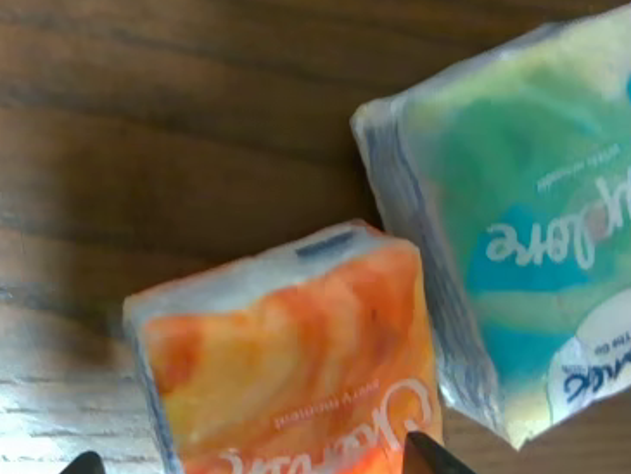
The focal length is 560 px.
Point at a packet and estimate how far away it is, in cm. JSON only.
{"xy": [512, 151], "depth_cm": 9.9}
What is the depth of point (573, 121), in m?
0.10
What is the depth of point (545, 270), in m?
0.10
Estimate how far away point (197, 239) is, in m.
0.12
